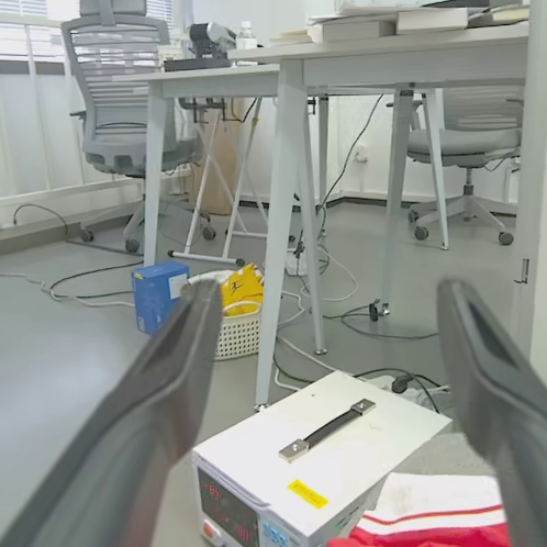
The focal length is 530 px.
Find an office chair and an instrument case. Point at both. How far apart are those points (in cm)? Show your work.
Office chair: at (114, 68), depth ≈ 227.6 cm
Instrument case: at (320, 453), depth ≈ 79.5 cm
Gap in the image plane ≈ 139.1 cm
Depth gap = 227.6 - 79.5 = 148.1 cm
Total distance = √(gap in the image plane² + depth gap²) = √(139.1² + 148.1²) = 203.2 cm
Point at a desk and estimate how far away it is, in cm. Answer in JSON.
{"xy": [375, 52], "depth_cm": 87.4}
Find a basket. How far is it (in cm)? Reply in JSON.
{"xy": [239, 328], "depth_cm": 144.2}
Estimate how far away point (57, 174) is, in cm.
287.1
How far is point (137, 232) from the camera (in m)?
2.611
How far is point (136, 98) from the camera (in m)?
2.316
